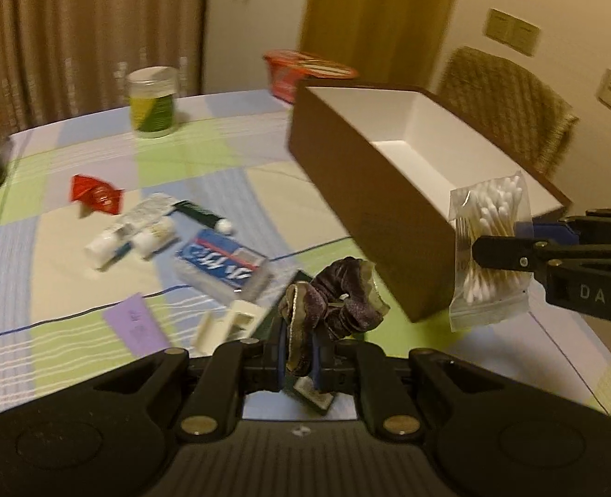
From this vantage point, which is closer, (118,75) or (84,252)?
(84,252)

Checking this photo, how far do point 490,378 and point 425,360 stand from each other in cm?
1.9

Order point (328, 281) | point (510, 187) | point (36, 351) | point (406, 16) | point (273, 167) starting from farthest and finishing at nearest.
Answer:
point (406, 16)
point (273, 167)
point (36, 351)
point (510, 187)
point (328, 281)

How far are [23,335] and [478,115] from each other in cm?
103.3

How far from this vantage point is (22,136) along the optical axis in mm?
452

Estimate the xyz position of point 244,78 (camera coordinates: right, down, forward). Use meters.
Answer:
(-0.196, -0.546, 1.005)

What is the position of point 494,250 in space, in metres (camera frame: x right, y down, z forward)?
(0.109, 0.001, 0.178)

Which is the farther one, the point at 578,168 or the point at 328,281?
the point at 578,168

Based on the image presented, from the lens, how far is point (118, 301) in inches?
11.42

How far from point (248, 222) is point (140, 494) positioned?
36.5cm

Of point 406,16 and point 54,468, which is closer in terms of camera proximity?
point 54,468

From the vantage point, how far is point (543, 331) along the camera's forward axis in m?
0.339

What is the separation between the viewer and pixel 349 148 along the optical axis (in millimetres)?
362

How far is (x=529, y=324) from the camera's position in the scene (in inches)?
13.57

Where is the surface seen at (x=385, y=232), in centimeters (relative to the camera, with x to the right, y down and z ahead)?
(8.0, -1.6, 33.8)

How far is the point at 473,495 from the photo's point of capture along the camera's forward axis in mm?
39

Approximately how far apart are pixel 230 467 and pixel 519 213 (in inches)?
8.14

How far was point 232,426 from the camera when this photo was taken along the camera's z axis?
0.061 m

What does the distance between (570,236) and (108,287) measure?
38.0 centimetres

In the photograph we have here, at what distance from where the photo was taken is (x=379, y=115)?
547mm

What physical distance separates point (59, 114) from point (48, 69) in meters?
0.220

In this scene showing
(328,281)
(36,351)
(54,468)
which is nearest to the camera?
(54,468)

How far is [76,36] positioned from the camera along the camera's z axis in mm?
960
